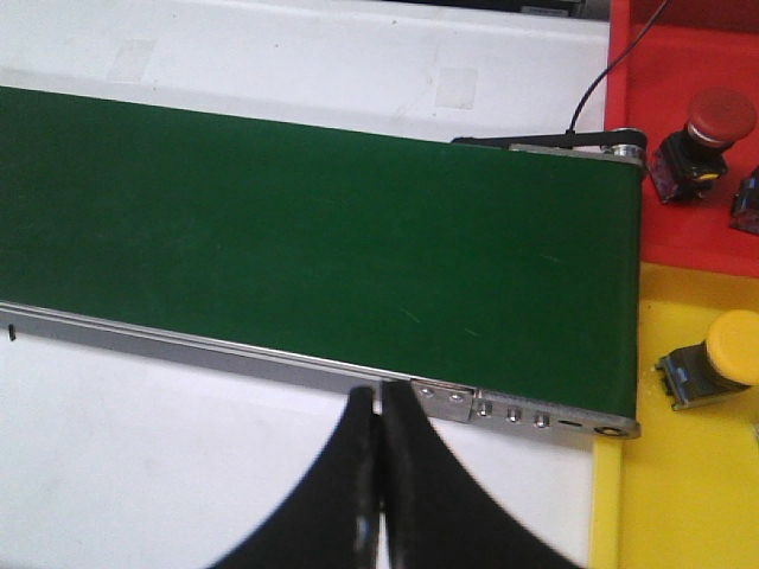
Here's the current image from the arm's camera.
Query: If a person nudged the yellow button located at (733, 332) into line with the gripper, toward which side of the image would they nudge it?
Options: right | left
Result: left
Query: gripper right or left of the yellow tray located at (676, 491)?
Options: left | right
Result: left
Query: Which horizontal side of the red button located at (720, 113) does the robot's hand occupy in the photo?
Options: left | right
Result: left
Query: Is the red button located at (720, 113) down or up from the yellow tray located at (676, 491) as it appears in the image?
Options: up | down
Result: up
